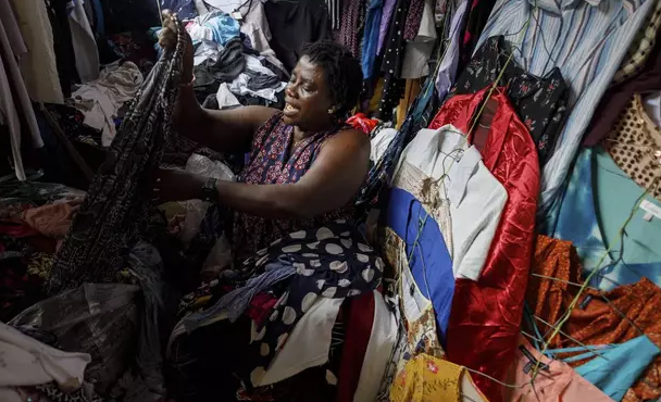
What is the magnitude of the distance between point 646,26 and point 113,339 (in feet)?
5.58

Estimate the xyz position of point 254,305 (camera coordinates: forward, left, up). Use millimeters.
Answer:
(1280, 220, -306)

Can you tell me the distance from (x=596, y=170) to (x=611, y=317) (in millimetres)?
446

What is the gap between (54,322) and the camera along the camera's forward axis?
1.06 meters

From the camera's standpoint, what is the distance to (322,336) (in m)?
1.29

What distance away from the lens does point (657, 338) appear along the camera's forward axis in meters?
1.12

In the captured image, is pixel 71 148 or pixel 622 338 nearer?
pixel 622 338

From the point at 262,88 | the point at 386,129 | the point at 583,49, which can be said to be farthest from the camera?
the point at 262,88

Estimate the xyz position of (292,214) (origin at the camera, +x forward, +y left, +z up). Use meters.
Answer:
(1.40, 0.12, -0.04)

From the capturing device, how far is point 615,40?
4.32 feet

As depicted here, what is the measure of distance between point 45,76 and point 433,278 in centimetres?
163

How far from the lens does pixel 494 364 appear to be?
4.23ft

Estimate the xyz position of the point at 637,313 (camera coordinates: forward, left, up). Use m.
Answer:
(1.19, -0.83, -0.30)

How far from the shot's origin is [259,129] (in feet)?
5.70

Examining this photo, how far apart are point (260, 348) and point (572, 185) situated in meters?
1.09

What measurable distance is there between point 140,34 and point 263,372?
307cm

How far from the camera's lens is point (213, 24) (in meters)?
3.48

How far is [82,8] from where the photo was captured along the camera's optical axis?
8.54 ft

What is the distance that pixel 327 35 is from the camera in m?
3.67

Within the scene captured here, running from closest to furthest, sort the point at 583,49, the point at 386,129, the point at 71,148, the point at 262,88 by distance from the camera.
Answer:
the point at 583,49
the point at 71,148
the point at 386,129
the point at 262,88

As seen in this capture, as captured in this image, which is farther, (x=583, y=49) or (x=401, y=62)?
(x=401, y=62)

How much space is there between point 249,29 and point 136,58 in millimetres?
915

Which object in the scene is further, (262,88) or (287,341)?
(262,88)
